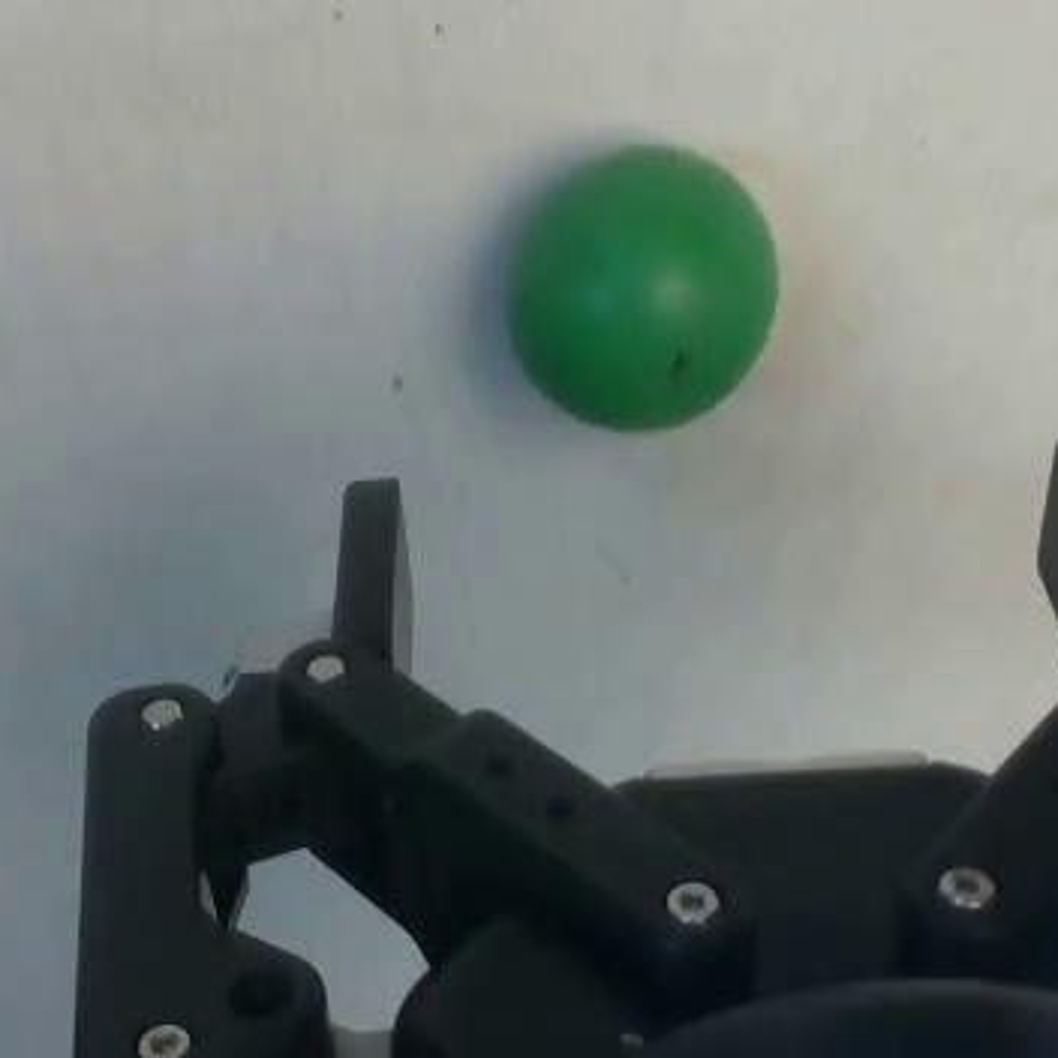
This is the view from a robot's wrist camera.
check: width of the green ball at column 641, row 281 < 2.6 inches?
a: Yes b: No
a
